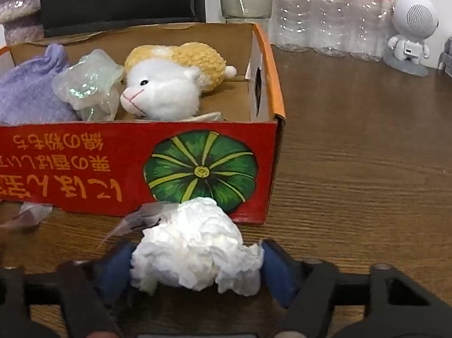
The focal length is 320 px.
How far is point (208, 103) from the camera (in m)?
0.314
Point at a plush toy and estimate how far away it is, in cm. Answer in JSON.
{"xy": [200, 55], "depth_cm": 29.9}
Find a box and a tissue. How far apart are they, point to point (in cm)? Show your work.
Box: at (90, 167), depth ≈ 17.0 cm
Tissue: at (195, 247), depth ≈ 12.5 cm
Gap across the image ≈ 6.7 cm
Depth gap = 17.0 − 12.5 = 4.5 cm
Straight-line distance = √(gap across the image² + depth gap²) = √(6.7² + 4.5²) = 8.1 cm
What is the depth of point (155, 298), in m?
0.152
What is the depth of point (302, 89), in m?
0.350
